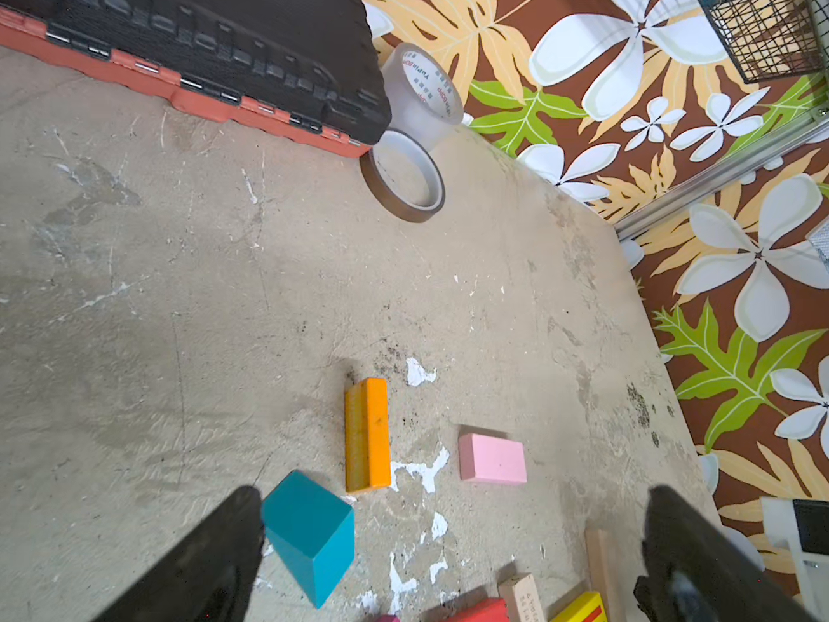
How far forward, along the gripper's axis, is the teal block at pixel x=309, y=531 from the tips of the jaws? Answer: 7.4 cm.
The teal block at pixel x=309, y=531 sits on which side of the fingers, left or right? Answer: Left.
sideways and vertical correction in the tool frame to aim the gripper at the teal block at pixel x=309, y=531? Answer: 6.9 cm left, 11.4 cm down.
